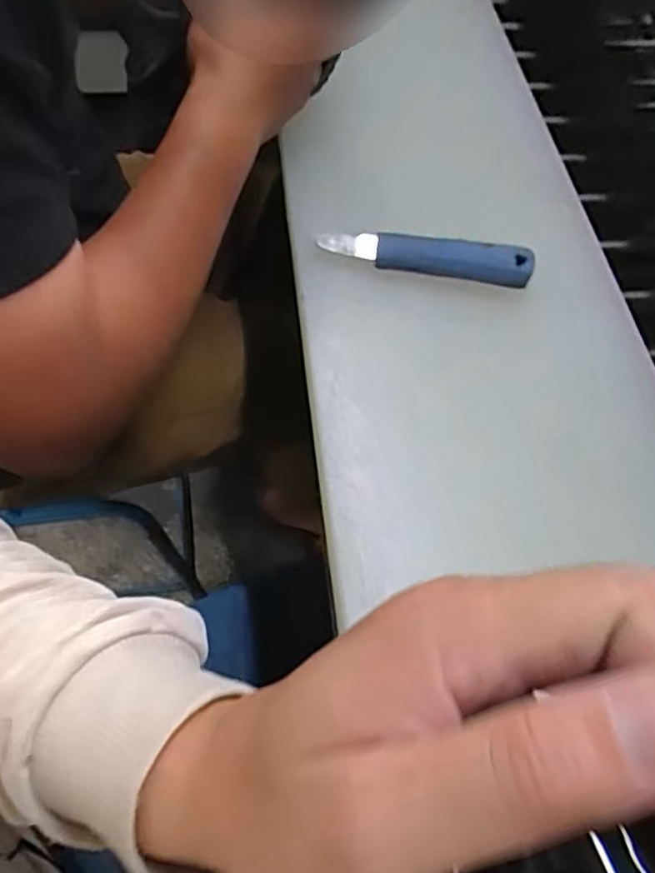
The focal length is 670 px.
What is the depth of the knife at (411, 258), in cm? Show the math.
Opposite edges: (316, 239), (533, 270)
Physical span parallel to the image plane ≈ 16.1 cm
Span in pixels = √((533 - 316)² + (270 - 239)²) = 219 px
Depth = focal length × physical span / span in pixels = 670 × 16.1 / 219 = 49.3 cm
